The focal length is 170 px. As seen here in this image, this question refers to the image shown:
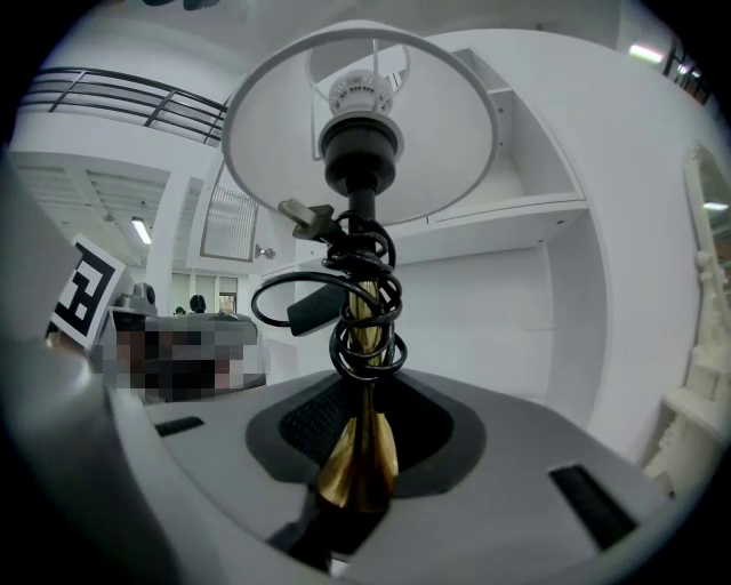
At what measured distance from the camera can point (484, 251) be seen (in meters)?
0.428

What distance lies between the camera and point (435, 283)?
524 millimetres

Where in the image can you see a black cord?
(355,325)

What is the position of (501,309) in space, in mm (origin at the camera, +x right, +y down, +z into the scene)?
(376, 57, 413)

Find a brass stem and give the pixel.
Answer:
(356, 457)

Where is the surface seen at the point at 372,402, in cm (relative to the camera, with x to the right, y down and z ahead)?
(0.3, 6.8, 9.2)

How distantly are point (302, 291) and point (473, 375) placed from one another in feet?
1.934

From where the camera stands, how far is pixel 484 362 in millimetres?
428

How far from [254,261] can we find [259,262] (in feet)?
0.084

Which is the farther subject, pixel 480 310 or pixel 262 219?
pixel 262 219

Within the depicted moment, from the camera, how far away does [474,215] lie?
0.819 ft

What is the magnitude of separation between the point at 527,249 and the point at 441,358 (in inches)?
16.18

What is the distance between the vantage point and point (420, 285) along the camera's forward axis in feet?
1.810

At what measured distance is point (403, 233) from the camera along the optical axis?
12.71 inches

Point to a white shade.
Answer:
(444, 137)

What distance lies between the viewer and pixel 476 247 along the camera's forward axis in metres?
0.391

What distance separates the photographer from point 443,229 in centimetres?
28.6

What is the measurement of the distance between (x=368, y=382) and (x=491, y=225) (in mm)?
323

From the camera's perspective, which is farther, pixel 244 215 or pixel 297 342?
pixel 244 215

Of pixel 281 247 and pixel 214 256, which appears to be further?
pixel 281 247
